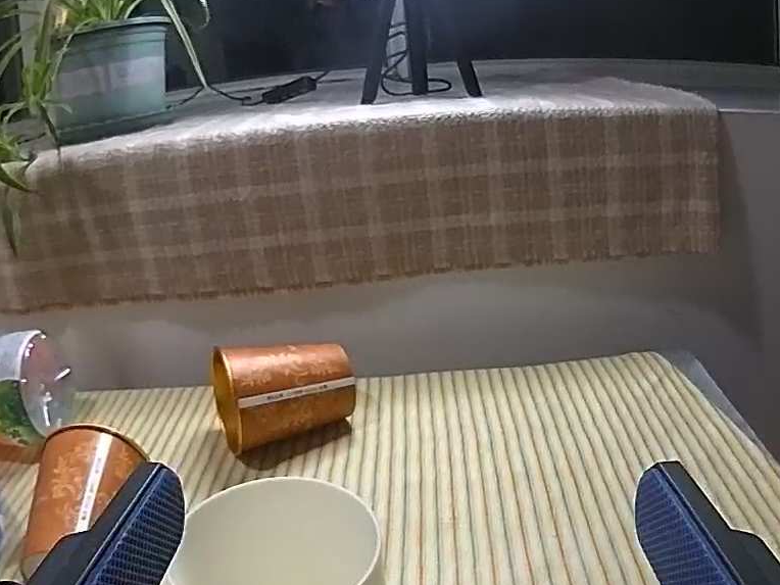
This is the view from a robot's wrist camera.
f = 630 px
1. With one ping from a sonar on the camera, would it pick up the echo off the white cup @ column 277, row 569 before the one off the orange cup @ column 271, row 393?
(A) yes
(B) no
A
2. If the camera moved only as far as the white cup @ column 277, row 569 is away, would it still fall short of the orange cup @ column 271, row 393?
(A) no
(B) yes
B
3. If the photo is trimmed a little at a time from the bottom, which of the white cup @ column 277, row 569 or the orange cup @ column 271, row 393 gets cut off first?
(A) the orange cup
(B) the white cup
B
